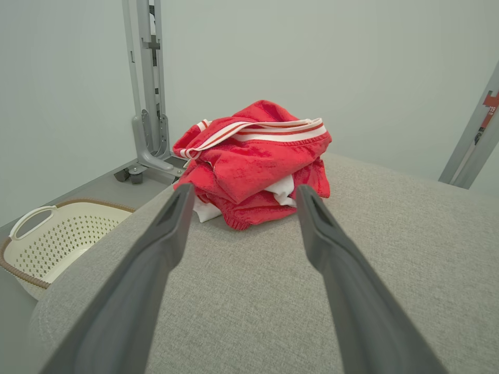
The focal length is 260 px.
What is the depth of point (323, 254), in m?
0.079
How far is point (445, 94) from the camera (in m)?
0.627
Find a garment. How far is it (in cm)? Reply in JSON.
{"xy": [255, 163], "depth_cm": 25.3}
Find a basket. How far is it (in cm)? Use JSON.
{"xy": [55, 242], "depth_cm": 65.8}
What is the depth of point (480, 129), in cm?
62.6
